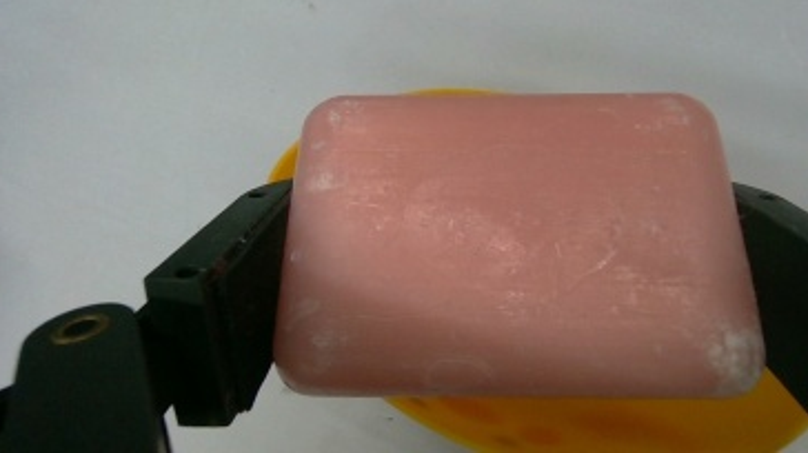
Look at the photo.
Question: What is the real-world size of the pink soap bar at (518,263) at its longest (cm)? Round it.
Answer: roughly 7 centimeters

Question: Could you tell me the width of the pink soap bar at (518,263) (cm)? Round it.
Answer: roughly 5 centimeters

